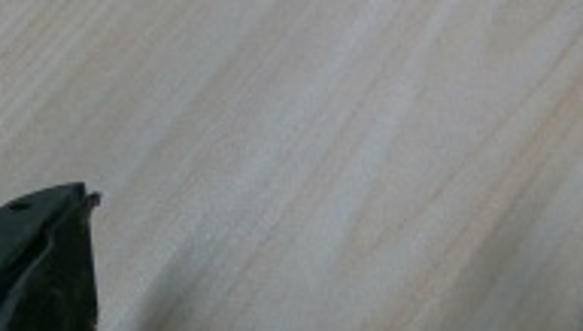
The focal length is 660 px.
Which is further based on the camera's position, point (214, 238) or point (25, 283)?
point (214, 238)

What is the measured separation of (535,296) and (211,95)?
0.072 m

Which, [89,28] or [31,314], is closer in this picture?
[31,314]

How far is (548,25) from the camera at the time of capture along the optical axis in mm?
132

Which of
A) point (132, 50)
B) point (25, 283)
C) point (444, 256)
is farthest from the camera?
point (132, 50)

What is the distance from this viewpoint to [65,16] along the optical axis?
0.143 m

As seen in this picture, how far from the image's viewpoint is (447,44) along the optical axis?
0.434ft

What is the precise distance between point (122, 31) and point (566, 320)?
10.3 cm

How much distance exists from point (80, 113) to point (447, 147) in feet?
0.241

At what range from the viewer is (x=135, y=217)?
0.411ft

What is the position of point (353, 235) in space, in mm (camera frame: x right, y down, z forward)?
(11, 13, 120)

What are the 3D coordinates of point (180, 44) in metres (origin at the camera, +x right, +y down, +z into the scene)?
(-0.023, -0.025, 0.138)

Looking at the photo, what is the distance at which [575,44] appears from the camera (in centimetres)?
13.0

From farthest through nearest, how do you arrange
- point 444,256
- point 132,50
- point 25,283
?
1. point 132,50
2. point 444,256
3. point 25,283

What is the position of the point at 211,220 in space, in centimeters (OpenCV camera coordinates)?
(-1.5, 1.0, 12.4)

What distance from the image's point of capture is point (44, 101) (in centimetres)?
13.6

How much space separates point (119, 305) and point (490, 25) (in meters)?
0.090

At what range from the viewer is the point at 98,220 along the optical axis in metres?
0.126

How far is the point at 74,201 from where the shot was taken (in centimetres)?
8.7

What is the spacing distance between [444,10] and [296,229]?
5.5 centimetres

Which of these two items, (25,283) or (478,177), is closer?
(25,283)

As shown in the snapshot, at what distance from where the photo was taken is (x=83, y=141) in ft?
0.434

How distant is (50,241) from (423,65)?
0.081m
